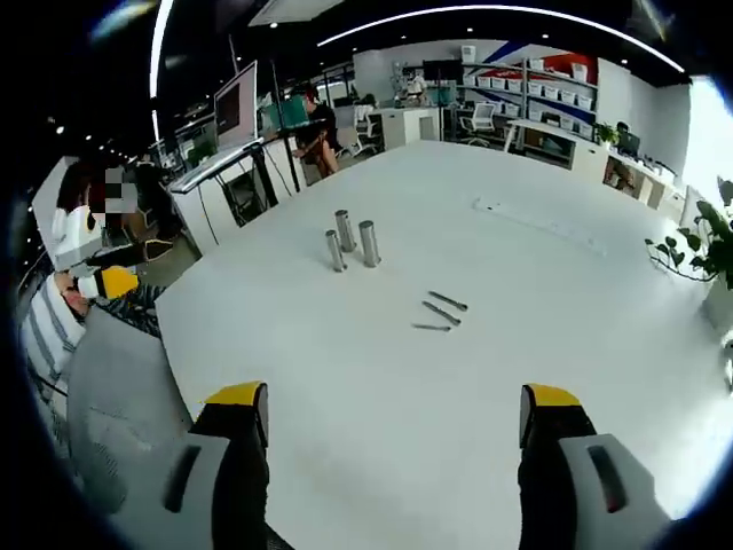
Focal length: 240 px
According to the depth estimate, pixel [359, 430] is one hundred eighty-six millimetres from the camera.
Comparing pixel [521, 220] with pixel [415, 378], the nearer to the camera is pixel [415, 378].
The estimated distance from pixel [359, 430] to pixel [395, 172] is six hundred forty-one millimetres.
